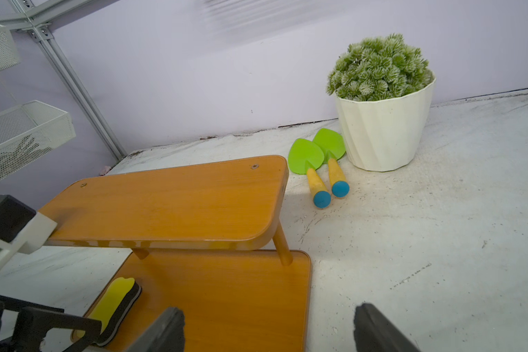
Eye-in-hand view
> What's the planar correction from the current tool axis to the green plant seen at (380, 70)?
14.8 cm right, 7.6 cm up
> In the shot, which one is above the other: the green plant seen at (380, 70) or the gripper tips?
the green plant seen at (380, 70)
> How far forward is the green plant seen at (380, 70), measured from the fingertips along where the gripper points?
~27.9 cm
